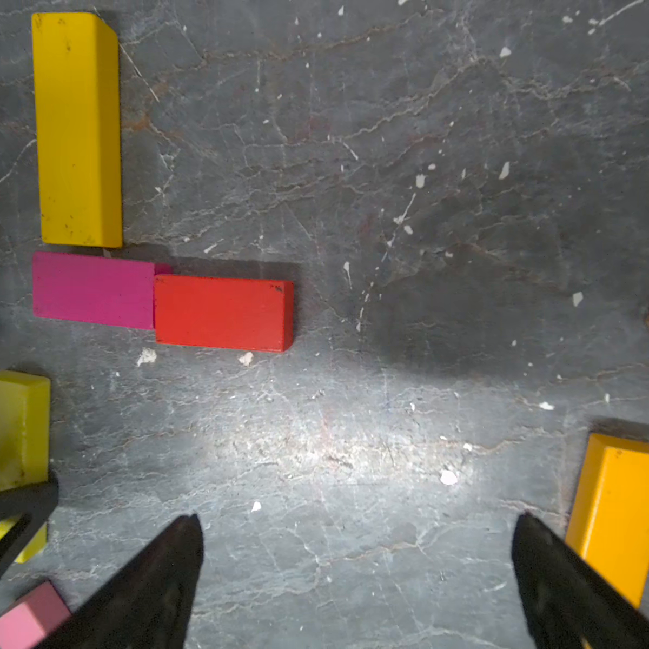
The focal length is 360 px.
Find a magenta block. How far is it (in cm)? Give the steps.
Pixel: (93, 290)
Edge pixels: (94, 323), (101, 257)
Size in the image = sqrt((101 - 94)^2 + (323 - 257)^2) = 66 px
True size ≈ 2.8 cm
Distance = focal length * true size / size in the image = 360 * 2.8 / 66 = 15.3 cm
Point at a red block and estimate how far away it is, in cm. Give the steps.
Pixel: (222, 311)
Edge pixels: (154, 309), (292, 317)
Size in the image = sqrt((292 - 154)^2 + (317 - 309)^2) = 138 px
True size ≈ 6.2 cm
Distance = focal length * true size / size in the image = 360 * 6.2 / 138 = 16.2 cm
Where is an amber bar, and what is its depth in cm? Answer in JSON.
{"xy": [615, 516], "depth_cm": 15.7}
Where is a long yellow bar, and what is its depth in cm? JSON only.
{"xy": [79, 130], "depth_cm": 15.7}
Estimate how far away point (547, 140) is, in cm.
15.6
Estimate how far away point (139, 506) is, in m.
0.191
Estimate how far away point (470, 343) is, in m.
0.167
